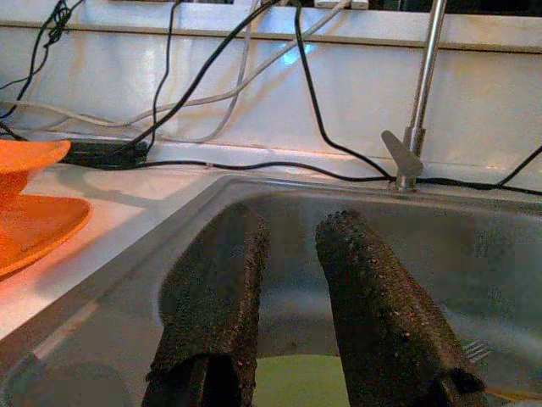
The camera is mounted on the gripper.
the tap near (419,102) distance from lens = 45 cm
camera depth of the orange plate near (34,225) = 25 cm
camera range to the surface at (406,183) = 47 cm
the surface at (84,52) distance from viewpoint = 53 cm
